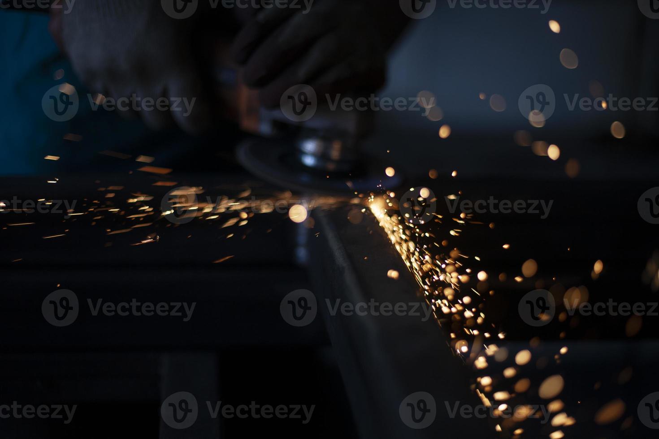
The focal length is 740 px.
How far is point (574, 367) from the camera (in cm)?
53.1
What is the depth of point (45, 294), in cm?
41.9
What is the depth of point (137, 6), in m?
0.60
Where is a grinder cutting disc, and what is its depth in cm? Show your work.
Position in the image: (305, 176)
Edges: (236, 154), (399, 186)
Size in pixels = √((399 − 236)² + (186 − 154)²) = 166 px
True size ≈ 12.3 cm
Depth = focal length × true size / size in pixels = 740 × 12.3 / 166 = 54.8 cm
